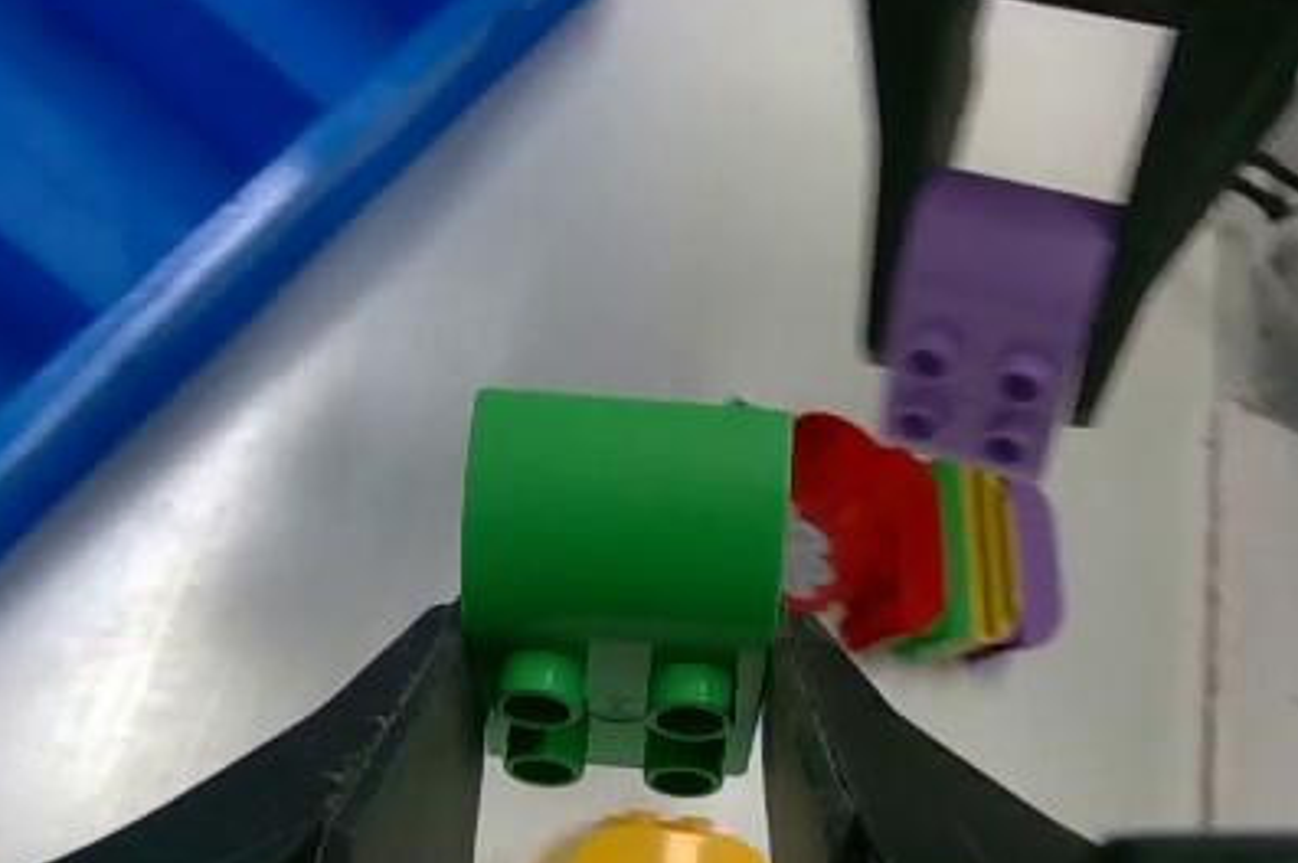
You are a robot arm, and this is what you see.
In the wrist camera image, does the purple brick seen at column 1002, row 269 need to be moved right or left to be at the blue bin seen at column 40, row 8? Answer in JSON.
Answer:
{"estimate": "left"}
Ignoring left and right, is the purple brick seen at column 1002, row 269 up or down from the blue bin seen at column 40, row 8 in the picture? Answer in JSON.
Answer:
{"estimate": "down"}
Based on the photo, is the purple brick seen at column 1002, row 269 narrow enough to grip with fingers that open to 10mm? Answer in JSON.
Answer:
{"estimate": false}
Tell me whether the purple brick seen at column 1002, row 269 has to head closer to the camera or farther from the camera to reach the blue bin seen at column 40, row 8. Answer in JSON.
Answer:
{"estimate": "farther"}
